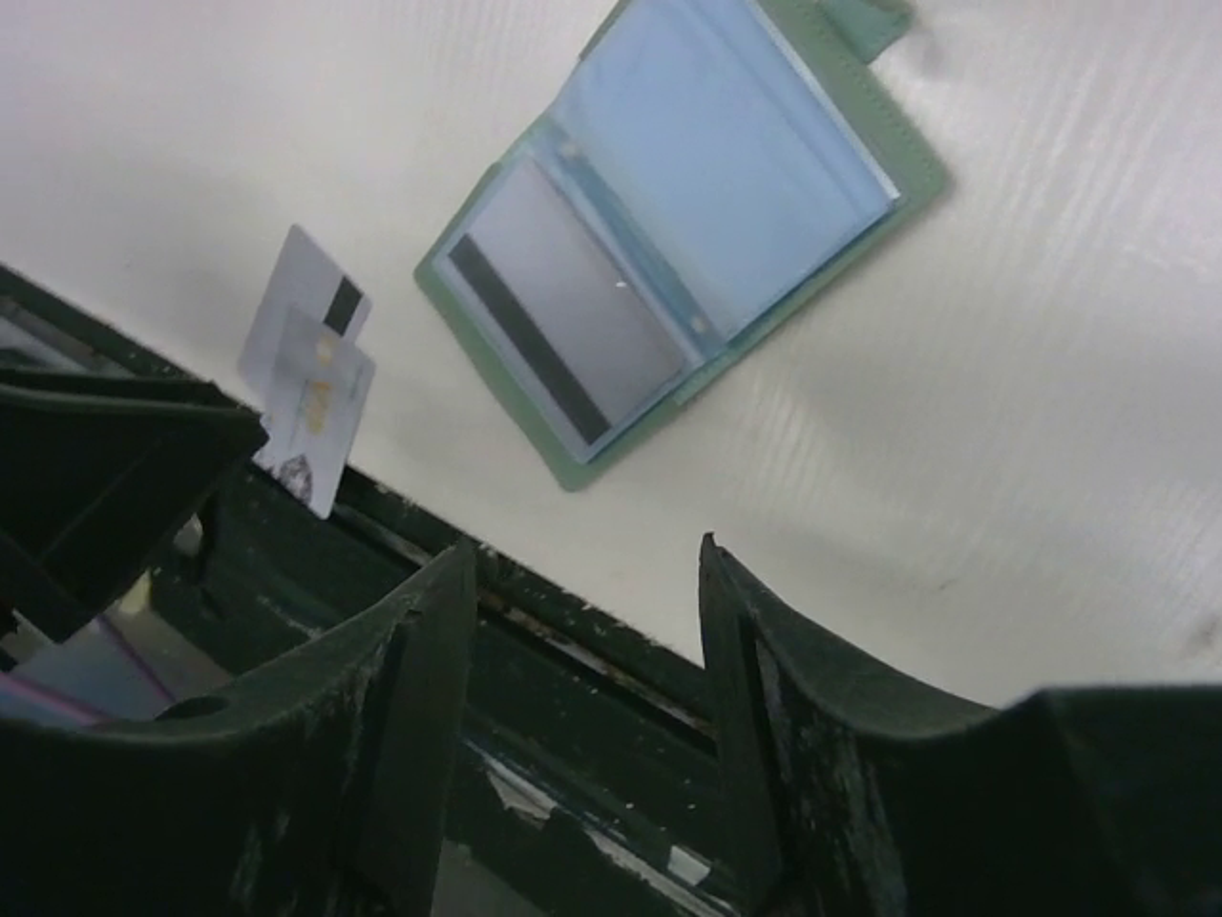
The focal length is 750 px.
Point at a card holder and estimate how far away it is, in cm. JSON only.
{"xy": [718, 157], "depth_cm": 21.3}
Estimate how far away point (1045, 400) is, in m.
0.196
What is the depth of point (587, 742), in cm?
30.2
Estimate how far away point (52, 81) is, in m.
0.368
